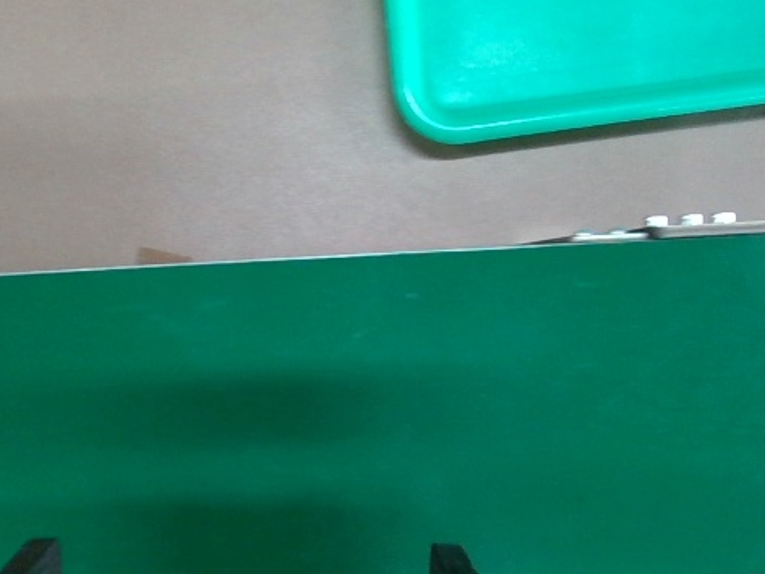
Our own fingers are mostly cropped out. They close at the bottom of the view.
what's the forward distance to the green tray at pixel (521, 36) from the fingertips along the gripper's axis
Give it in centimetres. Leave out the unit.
17.7
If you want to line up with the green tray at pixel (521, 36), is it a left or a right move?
right
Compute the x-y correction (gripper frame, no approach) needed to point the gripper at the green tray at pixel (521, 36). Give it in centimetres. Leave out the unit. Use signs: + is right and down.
12.9, -19.1
